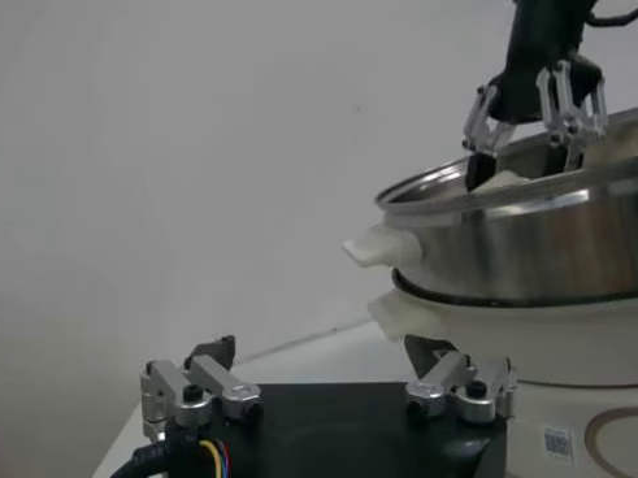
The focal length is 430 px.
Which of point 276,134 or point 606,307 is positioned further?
point 276,134

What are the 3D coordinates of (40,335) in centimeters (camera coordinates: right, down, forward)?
(-44.9, 15.6, 66.1)

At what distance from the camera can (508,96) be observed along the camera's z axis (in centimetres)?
36.0

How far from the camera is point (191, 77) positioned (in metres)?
0.619

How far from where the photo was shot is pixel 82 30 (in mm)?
593

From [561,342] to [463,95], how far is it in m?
0.495

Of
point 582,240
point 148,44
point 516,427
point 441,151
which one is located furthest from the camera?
point 441,151

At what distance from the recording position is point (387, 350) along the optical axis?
22.90 inches

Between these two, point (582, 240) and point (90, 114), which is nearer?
point (582, 240)

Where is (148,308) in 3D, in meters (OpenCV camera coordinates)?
(-0.274, 0.112, 0.671)

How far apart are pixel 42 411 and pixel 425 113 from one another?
30.97 inches

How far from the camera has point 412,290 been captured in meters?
0.335

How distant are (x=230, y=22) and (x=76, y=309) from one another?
50.1 cm

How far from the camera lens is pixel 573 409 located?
26.5 cm

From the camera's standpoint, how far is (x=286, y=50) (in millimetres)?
626

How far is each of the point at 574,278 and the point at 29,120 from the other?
70.3 cm

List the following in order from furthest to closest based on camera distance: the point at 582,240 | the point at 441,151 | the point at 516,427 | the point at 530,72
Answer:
the point at 441,151, the point at 530,72, the point at 516,427, the point at 582,240

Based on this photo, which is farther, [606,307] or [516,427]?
[516,427]

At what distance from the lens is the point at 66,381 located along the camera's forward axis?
0.677 meters

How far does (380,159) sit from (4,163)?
1.859 feet

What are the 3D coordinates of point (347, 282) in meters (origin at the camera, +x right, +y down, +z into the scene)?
(0.045, 0.070, 0.694)

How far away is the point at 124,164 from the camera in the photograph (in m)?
0.630

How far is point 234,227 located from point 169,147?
155 mm
